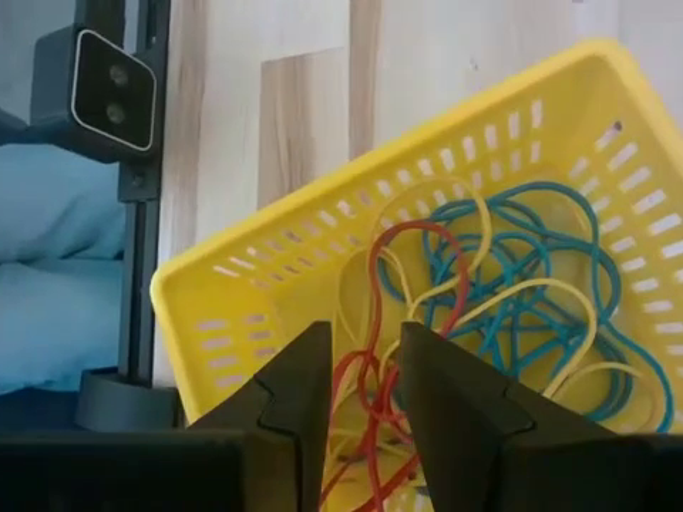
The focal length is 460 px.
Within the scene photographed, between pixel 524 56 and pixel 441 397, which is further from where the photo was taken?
pixel 524 56

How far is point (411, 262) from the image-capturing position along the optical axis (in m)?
0.178

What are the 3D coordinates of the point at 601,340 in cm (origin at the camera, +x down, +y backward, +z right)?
(2.8, -15.7, 8.7)

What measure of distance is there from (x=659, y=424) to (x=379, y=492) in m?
0.089

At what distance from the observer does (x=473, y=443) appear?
0.222 ft

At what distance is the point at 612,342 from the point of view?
6.15 inches

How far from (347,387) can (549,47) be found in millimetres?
150

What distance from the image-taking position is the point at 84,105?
18.4 cm

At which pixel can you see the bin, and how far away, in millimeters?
(292, 249), 165 millimeters

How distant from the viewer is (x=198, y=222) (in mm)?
216

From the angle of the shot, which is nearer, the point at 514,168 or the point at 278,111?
the point at 514,168

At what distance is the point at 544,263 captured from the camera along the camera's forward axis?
0.533ft

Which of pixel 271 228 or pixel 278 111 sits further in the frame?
pixel 278 111

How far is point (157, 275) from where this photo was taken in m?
0.150

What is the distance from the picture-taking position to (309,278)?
19.0 centimetres

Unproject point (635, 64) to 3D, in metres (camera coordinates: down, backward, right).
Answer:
(-0.047, -0.115, 0.072)

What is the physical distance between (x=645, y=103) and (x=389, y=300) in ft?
0.337

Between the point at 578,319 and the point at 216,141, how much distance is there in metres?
0.170
